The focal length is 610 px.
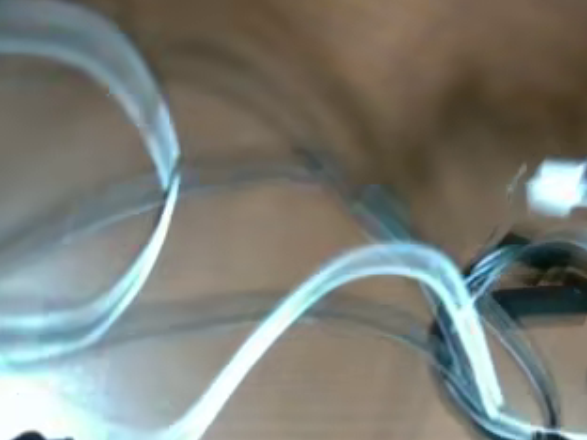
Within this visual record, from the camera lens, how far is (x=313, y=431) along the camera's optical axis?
27.5 cm

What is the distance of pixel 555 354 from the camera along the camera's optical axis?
33.8 centimetres

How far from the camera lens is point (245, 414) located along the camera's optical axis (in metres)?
0.258

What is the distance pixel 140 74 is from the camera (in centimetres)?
21.8

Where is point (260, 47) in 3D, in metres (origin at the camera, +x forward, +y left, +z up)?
(0.235, 0.012, 0.065)

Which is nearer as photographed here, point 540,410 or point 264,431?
point 264,431

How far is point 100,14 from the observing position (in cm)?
20.9

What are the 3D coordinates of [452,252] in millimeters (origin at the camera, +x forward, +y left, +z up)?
(293, -77, -16)

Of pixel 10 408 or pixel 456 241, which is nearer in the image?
pixel 10 408

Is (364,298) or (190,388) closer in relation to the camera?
(190,388)

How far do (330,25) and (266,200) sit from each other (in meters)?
0.074

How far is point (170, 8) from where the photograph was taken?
219mm

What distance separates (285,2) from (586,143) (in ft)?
0.598

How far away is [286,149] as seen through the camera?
0.247 meters

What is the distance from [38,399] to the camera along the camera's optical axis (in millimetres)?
220

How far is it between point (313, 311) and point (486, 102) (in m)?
0.126

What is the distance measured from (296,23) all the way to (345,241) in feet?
0.300

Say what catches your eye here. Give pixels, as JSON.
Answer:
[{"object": "white cable", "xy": [281, 320]}]
